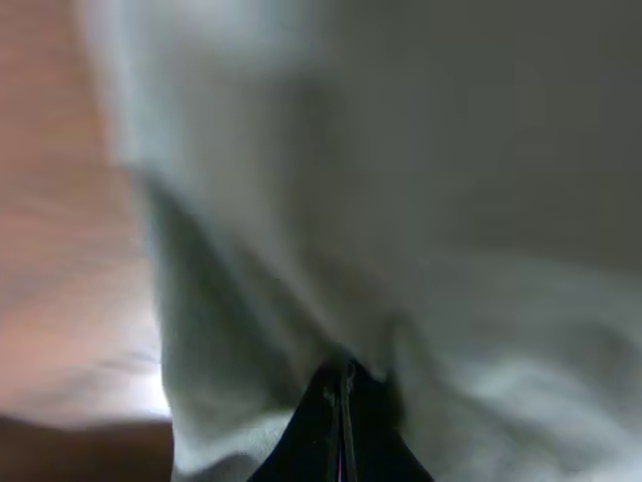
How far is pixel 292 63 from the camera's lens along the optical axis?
7.9 cm

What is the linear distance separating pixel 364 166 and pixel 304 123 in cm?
1.4

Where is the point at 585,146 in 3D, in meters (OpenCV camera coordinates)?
(0.052, -0.018, 0.082)

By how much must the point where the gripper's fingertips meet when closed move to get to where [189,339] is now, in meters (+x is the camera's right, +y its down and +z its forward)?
(-0.033, -0.013, 0.001)

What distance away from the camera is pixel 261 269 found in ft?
0.301

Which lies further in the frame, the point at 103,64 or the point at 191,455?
the point at 191,455

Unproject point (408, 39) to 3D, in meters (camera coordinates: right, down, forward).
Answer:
(0.016, -0.036, 0.077)

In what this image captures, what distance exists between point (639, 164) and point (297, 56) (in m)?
0.070

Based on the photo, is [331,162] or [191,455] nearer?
[331,162]

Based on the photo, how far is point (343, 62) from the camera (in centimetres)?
7.9

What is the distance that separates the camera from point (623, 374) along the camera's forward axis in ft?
0.316

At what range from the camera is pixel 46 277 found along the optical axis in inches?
3.62

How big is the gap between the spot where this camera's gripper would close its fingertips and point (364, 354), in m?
0.011

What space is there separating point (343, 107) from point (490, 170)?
0.031m

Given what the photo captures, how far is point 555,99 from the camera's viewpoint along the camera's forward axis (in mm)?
80

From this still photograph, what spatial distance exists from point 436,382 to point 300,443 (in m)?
0.046

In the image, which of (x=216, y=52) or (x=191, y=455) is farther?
(x=191, y=455)

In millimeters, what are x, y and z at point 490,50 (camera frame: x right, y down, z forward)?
(31, -35, 78)

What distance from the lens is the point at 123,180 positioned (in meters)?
0.086

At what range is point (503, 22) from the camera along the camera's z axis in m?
0.076

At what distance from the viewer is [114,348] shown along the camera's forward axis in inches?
3.79

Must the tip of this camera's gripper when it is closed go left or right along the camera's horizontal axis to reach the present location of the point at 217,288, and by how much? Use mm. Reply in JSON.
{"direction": "left", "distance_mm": 26}

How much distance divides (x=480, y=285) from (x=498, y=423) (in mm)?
37

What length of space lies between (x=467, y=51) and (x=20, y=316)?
105 millimetres
